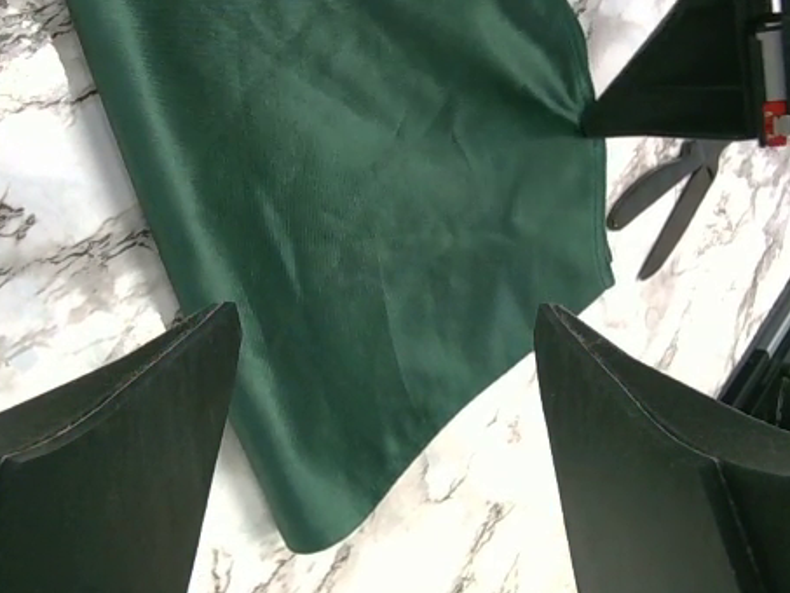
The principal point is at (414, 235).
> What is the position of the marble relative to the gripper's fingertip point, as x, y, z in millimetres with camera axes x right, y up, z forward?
(-112, 7, 48)
